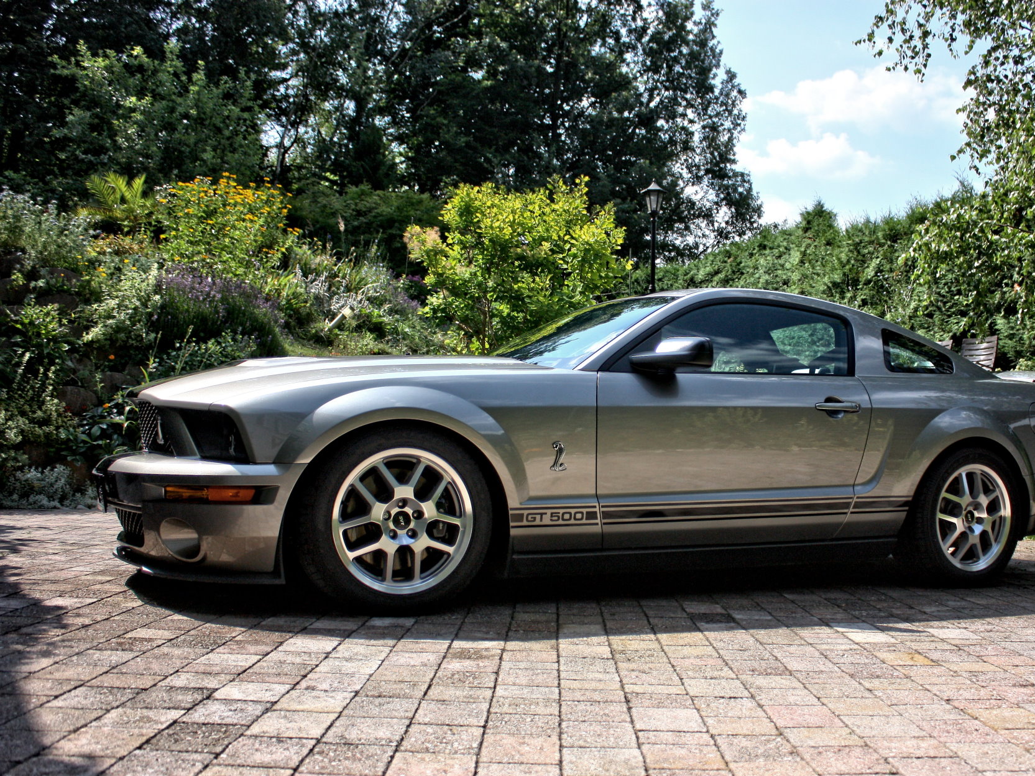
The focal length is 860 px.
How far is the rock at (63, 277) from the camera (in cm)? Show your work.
Opposite edges: (42, 269), (79, 281)
Physical size ~ 34.3 cm
Apparent size = sqrt((79 - 42)**2 + (281 - 269)**2) = 39 px
Distance = focal length * physical size / apparent size = 860 * 34.3 / 39 = 756.4 cm
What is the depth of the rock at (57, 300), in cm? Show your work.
Opposite edges: (36, 299), (77, 306)
Physical size ~ 35.9 cm
Apparent size = sqrt((77 - 36)**2 + (306 - 299)**2) = 42 px
Distance = focal length * physical size / apparent size = 860 * 35.9 / 42 = 735.1 cm
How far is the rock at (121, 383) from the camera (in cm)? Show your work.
Opposite edges: (102, 387), (138, 383)
Physical size ~ 31.2 cm
Apparent size = sqrt((138 - 102)**2 + (387 - 383)**2) = 36 px
Distance = focal length * physical size / apparent size = 860 * 31.2 / 36 = 745.3 cm
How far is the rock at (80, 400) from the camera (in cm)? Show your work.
Opposite edges: (58, 399), (97, 399)
Physical size ~ 31.9 cm
Apparent size = 97 - 58 = 39 px
Distance = focal length * physical size / apparent size = 860 * 31.9 / 39 = 703.4 cm
